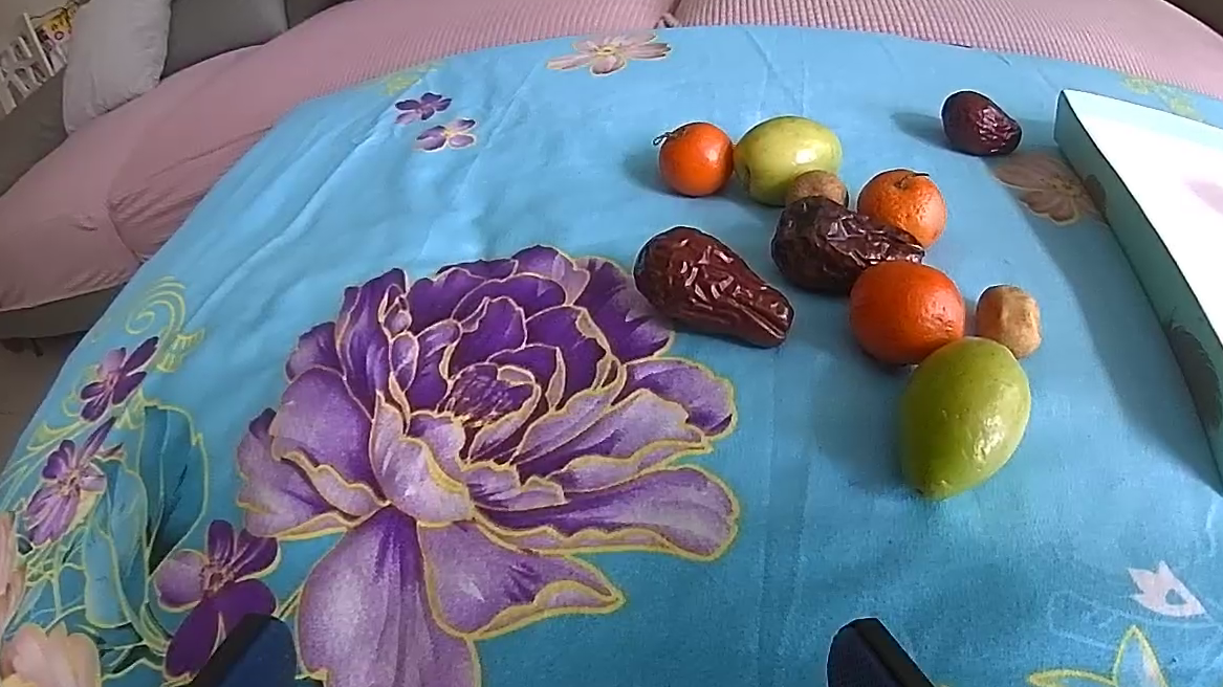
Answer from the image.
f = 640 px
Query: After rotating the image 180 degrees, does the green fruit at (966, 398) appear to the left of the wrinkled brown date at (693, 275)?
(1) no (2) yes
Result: (2)
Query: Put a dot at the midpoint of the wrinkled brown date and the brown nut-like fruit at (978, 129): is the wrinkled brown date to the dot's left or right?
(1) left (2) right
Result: (1)
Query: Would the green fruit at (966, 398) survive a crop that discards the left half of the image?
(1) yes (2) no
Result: (1)
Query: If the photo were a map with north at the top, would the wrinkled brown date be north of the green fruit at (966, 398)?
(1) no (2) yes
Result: (2)
